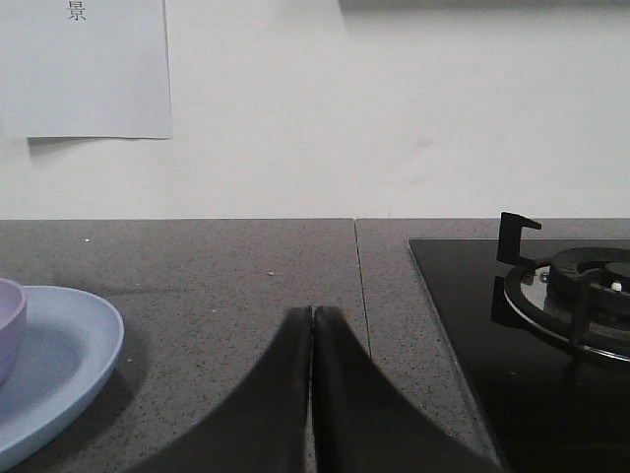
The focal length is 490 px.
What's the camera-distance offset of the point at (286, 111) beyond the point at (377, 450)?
57.2 cm
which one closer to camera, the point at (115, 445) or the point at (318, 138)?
the point at (115, 445)
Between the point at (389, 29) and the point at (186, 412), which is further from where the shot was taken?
the point at (389, 29)
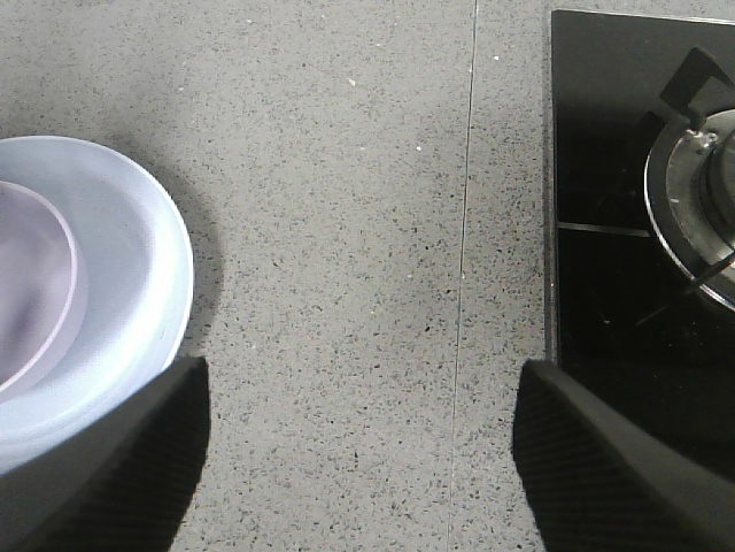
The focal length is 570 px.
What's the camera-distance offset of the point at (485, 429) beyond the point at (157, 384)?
23.1 cm
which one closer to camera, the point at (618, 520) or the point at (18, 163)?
the point at (618, 520)
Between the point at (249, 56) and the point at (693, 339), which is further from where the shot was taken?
the point at (249, 56)
